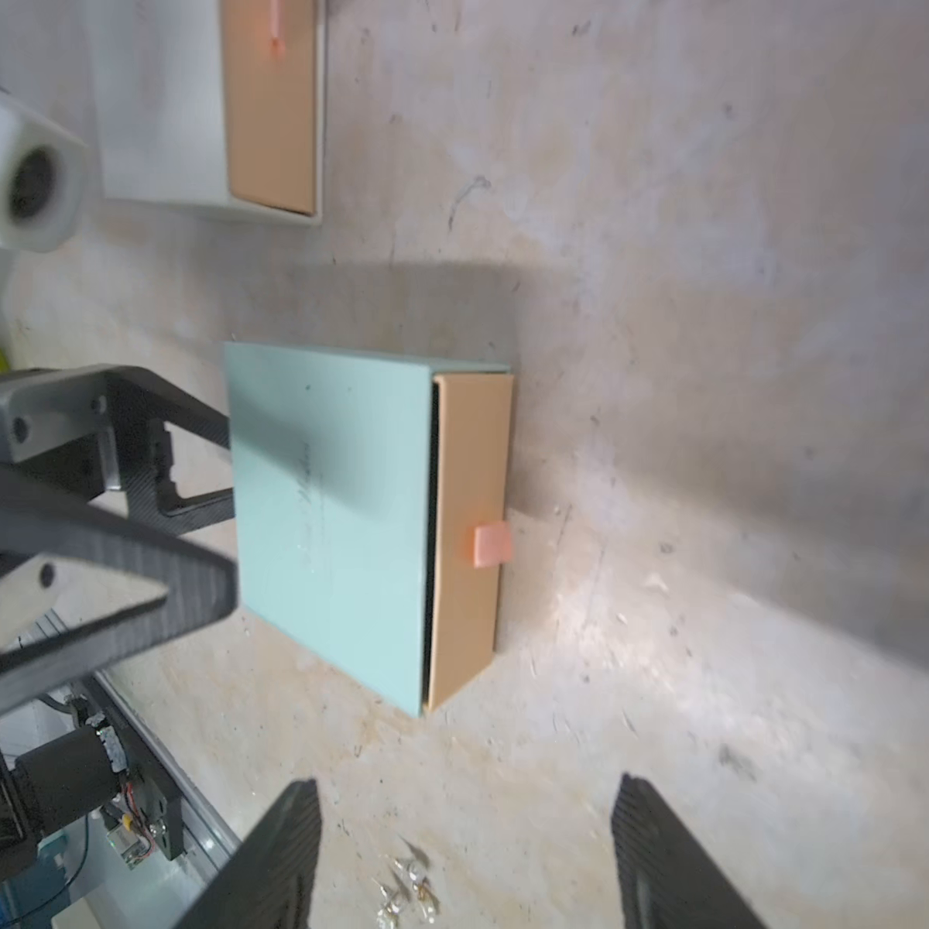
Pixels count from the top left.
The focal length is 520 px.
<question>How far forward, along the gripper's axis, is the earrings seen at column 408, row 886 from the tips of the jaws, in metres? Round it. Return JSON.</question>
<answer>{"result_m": 0.07}</answer>
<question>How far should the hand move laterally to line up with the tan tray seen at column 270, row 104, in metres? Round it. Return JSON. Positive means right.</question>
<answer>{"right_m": -0.06}</answer>
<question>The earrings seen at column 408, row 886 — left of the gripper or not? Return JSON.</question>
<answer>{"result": true}</answer>
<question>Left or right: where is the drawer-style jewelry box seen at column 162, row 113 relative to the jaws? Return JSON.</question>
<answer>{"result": "left"}</answer>
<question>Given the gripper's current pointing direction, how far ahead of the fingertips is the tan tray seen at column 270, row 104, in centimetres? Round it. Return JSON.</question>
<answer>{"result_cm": 13}</answer>
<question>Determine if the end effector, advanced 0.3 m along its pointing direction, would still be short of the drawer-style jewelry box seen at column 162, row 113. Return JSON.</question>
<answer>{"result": false}</answer>
